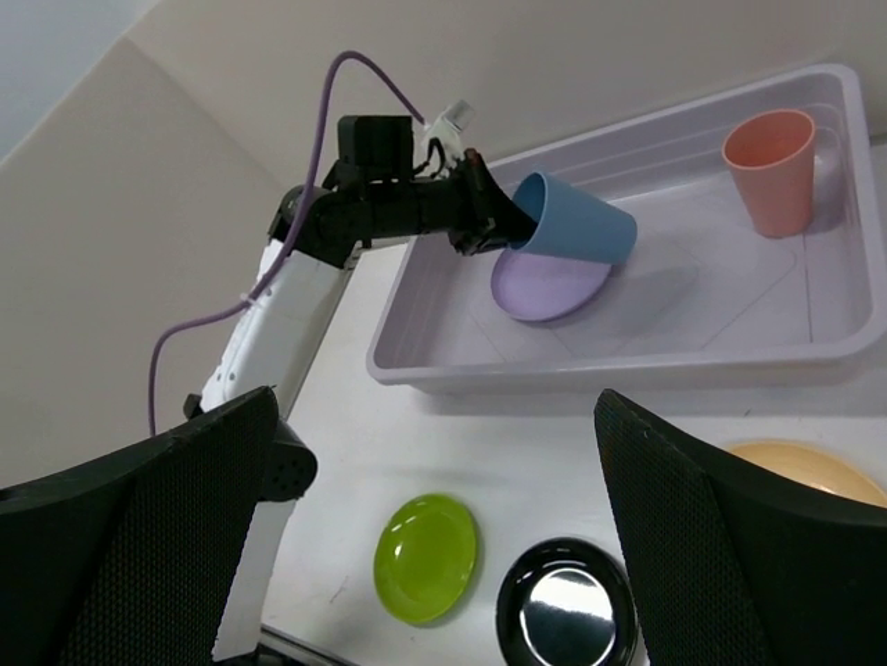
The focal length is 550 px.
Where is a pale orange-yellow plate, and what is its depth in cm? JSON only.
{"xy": [796, 461], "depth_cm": 49.9}
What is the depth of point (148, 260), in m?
0.872
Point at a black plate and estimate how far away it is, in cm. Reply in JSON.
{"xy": [564, 607], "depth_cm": 55.1}
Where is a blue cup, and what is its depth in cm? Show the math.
Location: (577, 225)
Edge pixels: (569, 257), (578, 190)
Size in pixels = sqrt((578 - 569)**2 + (257 - 190)**2) = 68 px
Real size ~ 7.3 cm
Depth = focal length * real size / size in pixels = 550 * 7.3 / 68 = 59.0 cm
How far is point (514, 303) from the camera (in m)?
0.823
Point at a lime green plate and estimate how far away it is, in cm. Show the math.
Location: (426, 551)
Edge pixels: (396, 616), (454, 500)
Size in pixels = sqrt((454 - 396)**2 + (616 - 500)**2) = 130 px
Real size ~ 14.9 cm
Depth = focal length * real size / size in pixels = 550 * 14.9 / 130 = 63.0 cm
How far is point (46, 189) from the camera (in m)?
0.766
